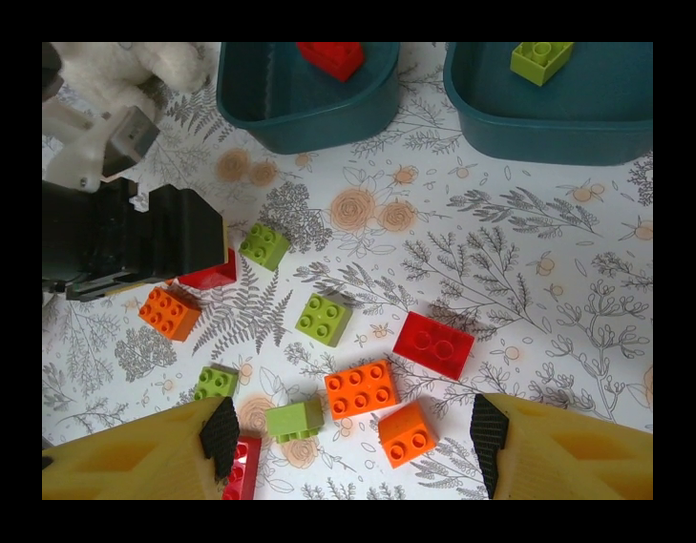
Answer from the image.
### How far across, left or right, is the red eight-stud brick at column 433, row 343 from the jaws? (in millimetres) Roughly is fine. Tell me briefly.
Should be 57 millimetres right.

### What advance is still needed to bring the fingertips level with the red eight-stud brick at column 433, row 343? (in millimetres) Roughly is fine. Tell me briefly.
Roughly 141 millimetres ahead of the tips.

